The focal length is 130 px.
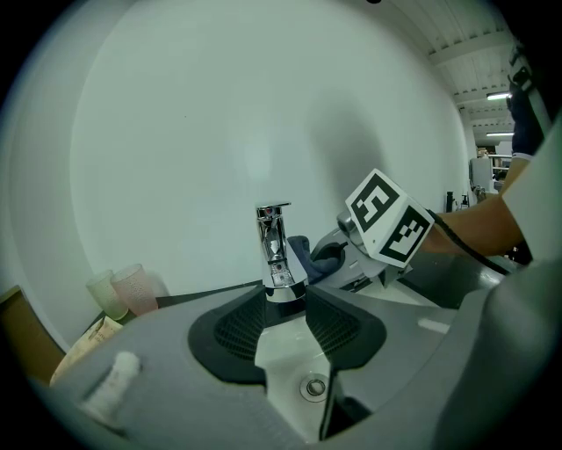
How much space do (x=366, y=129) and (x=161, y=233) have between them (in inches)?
23.15

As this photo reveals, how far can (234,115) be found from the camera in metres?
0.218

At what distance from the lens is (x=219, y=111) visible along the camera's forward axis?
0.207 m

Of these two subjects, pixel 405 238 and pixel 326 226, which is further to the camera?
pixel 326 226

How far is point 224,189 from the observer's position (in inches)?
9.38

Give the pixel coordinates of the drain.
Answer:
(313, 387)

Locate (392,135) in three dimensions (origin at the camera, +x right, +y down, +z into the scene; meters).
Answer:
(0.397, -0.318, 0.343)

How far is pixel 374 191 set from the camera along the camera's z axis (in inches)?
4.78

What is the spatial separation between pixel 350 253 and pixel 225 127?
31.4 centimetres

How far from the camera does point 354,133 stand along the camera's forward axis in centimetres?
29.8

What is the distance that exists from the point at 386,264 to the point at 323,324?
0.096 m

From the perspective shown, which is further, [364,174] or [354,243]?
[364,174]

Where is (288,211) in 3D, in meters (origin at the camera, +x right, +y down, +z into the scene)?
(0.014, -0.027, 0.282)

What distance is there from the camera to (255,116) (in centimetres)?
23.1

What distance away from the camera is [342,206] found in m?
0.320

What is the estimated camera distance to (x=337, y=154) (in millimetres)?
295

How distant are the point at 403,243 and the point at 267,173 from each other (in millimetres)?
246

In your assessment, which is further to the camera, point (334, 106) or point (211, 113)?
point (334, 106)
